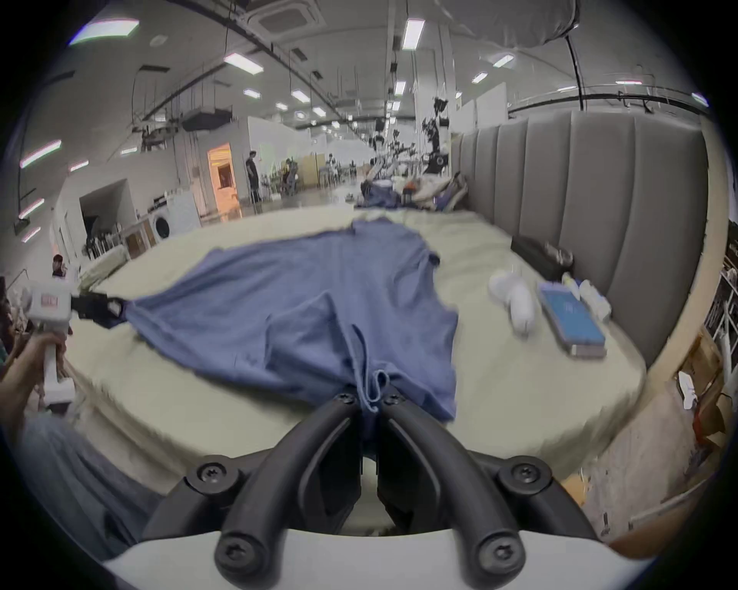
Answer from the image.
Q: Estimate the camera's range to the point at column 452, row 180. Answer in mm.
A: 795
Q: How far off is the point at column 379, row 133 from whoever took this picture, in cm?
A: 329.6
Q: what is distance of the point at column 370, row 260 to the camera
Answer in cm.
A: 40.0
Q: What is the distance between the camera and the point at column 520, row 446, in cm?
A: 12.4
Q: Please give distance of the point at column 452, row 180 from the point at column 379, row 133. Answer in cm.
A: 352.8
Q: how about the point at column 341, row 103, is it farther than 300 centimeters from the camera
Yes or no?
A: yes
